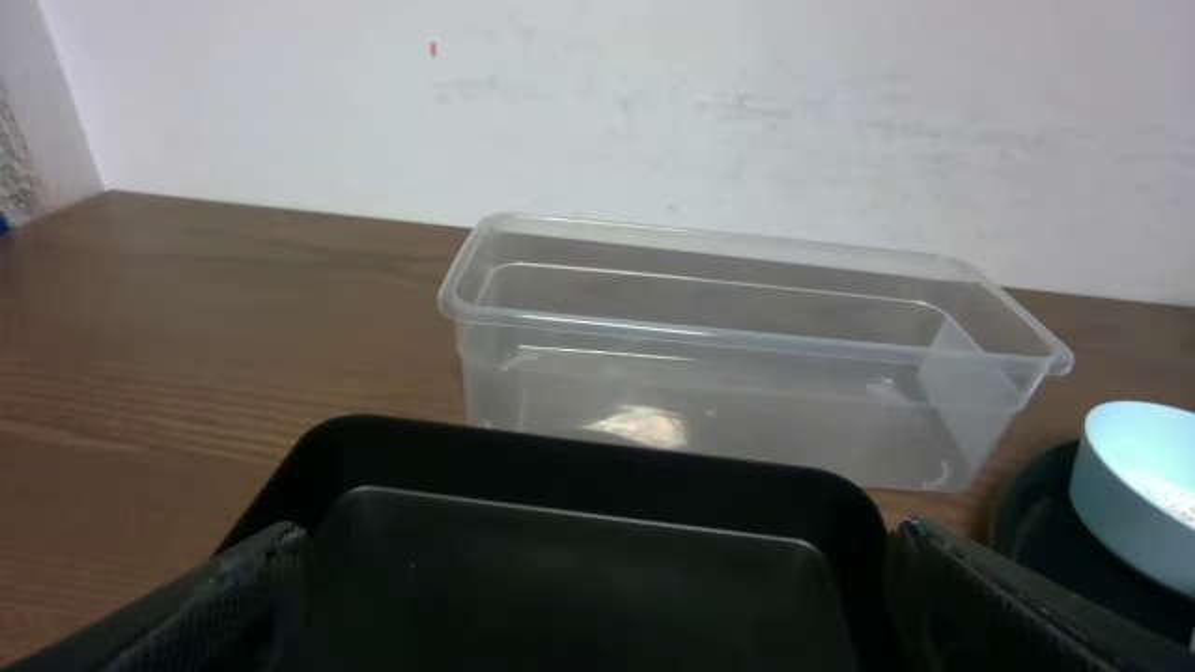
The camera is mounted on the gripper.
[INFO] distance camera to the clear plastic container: 0.294 m
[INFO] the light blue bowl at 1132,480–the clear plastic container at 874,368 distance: 0.196 m
